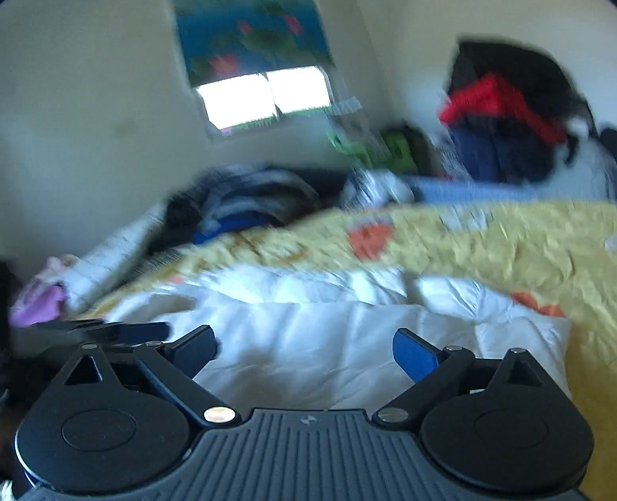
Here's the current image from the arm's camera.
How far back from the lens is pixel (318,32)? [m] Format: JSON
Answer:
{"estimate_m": 2.01}
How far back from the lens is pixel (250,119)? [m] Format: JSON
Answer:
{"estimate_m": 2.00}
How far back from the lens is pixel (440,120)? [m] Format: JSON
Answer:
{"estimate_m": 1.49}
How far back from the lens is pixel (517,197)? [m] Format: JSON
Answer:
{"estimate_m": 0.49}
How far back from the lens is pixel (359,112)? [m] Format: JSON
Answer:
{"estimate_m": 2.01}
